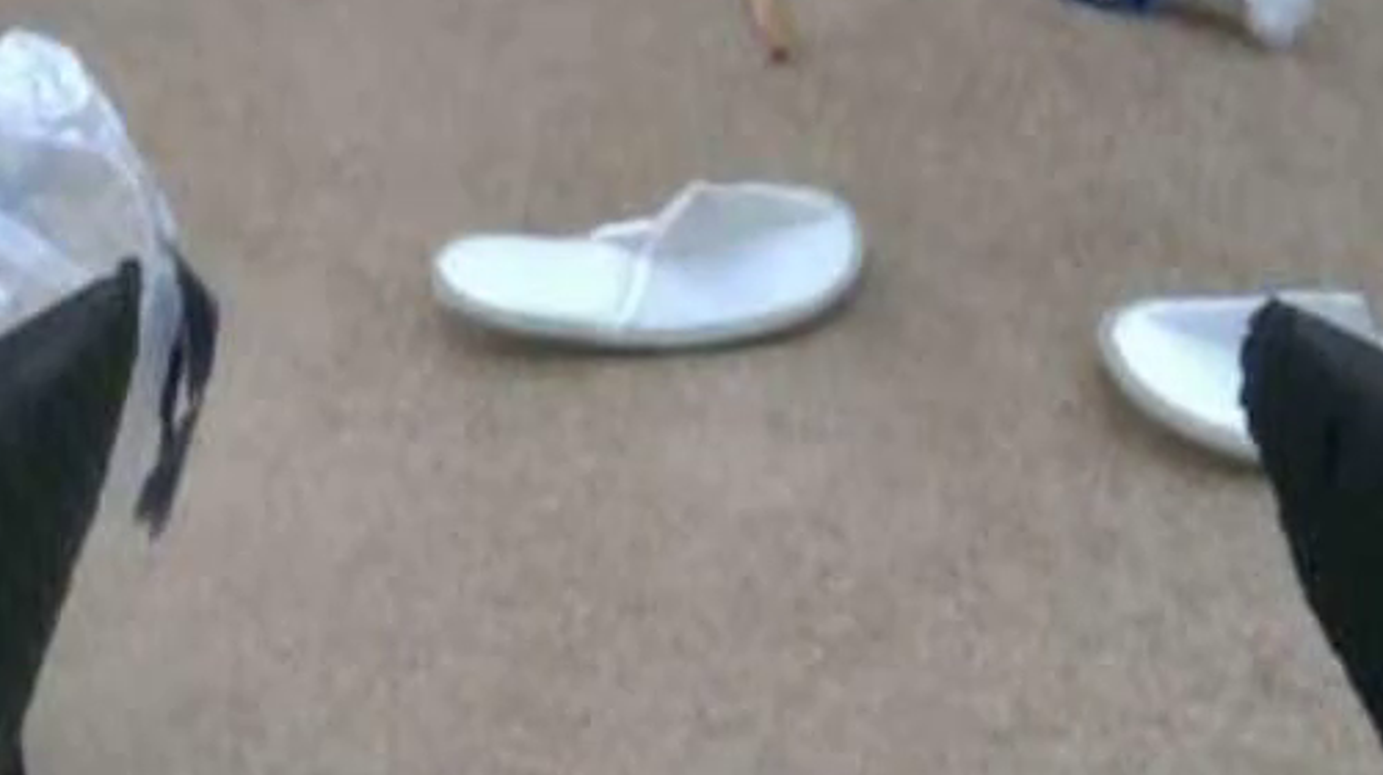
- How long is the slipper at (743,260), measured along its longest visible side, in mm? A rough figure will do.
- approximately 251 mm
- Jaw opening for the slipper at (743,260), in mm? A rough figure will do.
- approximately 75 mm
